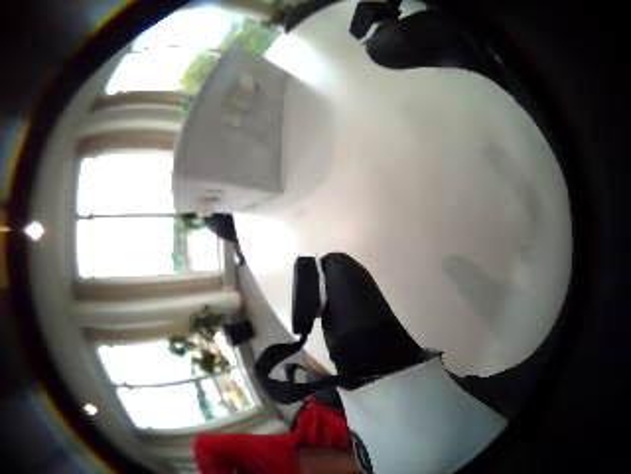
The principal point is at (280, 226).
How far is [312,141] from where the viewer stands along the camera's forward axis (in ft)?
0.684

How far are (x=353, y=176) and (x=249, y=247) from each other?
11.52 inches

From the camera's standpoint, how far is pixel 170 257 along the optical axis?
84.34 inches

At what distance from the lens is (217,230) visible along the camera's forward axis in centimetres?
81.3

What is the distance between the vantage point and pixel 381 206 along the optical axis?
135 millimetres

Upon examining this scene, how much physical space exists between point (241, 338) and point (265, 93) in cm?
240.5

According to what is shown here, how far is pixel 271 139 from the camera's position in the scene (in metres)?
0.249

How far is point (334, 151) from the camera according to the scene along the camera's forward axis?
17.9 centimetres

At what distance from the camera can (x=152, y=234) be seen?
1.949m

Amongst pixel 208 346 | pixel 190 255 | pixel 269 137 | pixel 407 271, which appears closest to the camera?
pixel 407 271

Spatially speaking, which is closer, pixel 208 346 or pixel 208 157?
pixel 208 157

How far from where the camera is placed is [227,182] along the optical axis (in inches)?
8.26

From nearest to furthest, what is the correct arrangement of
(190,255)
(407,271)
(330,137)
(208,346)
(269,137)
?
(407,271)
(330,137)
(269,137)
(208,346)
(190,255)

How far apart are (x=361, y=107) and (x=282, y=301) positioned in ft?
1.062

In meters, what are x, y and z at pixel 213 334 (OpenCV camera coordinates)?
(-0.952, 1.535, 1.775)

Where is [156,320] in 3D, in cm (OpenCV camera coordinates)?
(-157.6, 119.3, 138.1)

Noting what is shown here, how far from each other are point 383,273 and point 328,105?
23.2 cm

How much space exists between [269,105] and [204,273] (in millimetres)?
2624

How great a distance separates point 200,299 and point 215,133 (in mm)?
2358

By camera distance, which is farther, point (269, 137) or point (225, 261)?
point (225, 261)

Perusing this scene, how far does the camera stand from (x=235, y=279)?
2.479 m

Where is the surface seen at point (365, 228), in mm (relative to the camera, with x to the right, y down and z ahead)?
(90, 1, 150)

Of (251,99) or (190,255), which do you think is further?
(190,255)
